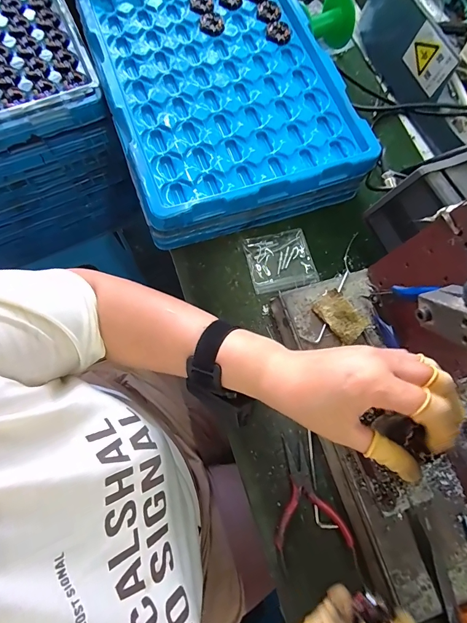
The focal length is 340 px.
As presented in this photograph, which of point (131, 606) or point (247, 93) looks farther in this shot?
point (247, 93)

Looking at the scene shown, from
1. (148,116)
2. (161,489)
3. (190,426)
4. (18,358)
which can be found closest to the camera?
(18,358)

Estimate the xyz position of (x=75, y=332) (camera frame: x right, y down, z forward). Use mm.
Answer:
(-136, 18, 285)

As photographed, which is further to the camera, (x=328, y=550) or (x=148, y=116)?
(x=148, y=116)

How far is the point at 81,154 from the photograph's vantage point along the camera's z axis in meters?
0.483

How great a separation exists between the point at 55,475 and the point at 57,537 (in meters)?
0.035

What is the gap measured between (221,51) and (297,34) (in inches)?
3.97

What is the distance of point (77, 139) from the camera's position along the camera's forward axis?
45.8 cm

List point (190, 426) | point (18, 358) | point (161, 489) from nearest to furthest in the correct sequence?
1. point (18, 358)
2. point (161, 489)
3. point (190, 426)

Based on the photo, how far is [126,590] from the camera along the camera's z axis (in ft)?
0.763

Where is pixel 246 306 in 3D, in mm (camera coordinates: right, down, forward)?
(14, -6, 406)

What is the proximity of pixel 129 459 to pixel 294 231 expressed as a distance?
31.5cm

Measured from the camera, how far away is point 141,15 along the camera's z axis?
445 millimetres

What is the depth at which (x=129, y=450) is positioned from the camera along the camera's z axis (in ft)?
0.888

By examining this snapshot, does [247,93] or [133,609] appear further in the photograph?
[247,93]

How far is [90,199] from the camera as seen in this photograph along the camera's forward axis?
1.930 ft

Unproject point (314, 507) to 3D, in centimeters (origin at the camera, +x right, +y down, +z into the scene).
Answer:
(7.9, 19.4, 35.0)

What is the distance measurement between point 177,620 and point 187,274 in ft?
1.051

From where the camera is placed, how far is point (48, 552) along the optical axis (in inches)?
7.60

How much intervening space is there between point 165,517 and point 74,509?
0.099m

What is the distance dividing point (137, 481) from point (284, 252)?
0.966ft

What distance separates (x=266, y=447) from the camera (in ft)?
1.197

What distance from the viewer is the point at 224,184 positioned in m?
0.386
